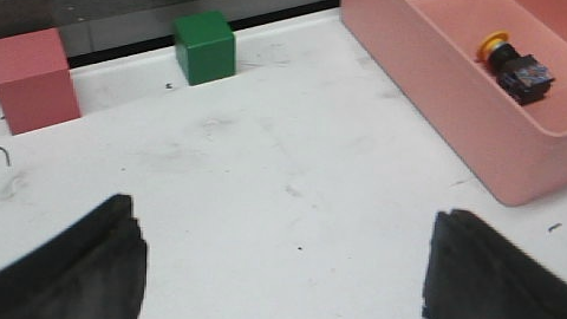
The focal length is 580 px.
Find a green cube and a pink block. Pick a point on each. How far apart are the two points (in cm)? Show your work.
Green cube: pixel (204, 41), depth: about 54.4 cm
Pink block: pixel (28, 70), depth: about 48.3 cm
Gap in the image plane: about 13.9 cm
Depth gap = 54.4 - 48.3 = 6.1 cm
Distance = sqrt(gap in the image plane^2 + depth gap^2) = sqrt(13.9^2 + 6.1^2) = 15.2 cm
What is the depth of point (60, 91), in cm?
50.0
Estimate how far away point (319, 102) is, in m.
0.565
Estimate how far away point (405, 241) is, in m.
0.456
